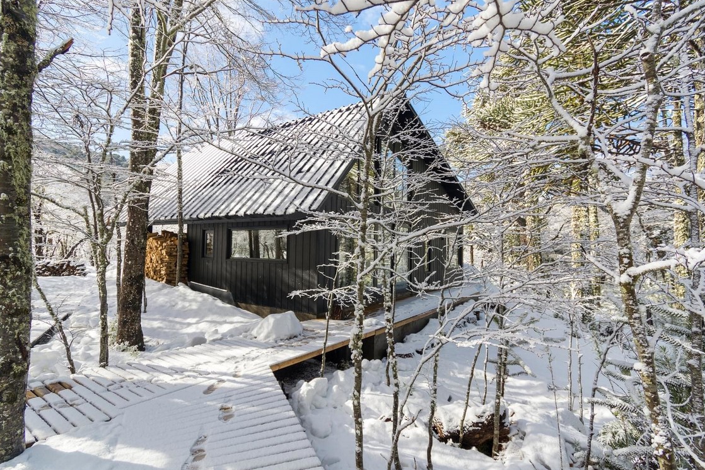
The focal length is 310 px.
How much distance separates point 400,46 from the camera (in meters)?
2.20

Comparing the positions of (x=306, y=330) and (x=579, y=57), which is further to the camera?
(x=306, y=330)

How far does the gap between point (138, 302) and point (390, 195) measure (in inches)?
180

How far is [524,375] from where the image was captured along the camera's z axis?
20.4 ft

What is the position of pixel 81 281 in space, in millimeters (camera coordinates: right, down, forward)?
(-8994, 1537, 9960)

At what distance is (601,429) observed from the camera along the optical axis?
159 inches

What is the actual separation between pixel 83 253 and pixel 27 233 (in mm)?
16597

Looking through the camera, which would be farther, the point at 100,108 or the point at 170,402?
the point at 100,108

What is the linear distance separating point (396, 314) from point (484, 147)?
4.80 meters

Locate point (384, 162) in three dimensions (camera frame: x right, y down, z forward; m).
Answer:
(0.40, -0.93, 4.01)

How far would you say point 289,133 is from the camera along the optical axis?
2.77 m

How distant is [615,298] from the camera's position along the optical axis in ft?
10.6

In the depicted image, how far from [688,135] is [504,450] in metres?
3.79

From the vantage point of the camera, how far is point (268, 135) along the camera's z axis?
259 centimetres

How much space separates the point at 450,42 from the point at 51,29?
18.8ft

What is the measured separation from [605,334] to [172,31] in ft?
31.2

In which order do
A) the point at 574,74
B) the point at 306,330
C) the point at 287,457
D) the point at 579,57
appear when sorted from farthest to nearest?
1. the point at 306,330
2. the point at 579,57
3. the point at 287,457
4. the point at 574,74

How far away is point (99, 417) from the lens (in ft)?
8.99

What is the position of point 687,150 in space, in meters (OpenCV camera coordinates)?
(2.72, -0.69, 2.61)

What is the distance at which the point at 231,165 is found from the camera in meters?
9.08

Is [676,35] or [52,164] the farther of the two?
[52,164]

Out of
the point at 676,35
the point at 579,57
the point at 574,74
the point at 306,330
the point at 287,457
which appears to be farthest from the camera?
the point at 306,330

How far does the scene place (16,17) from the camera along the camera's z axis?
2.18 m
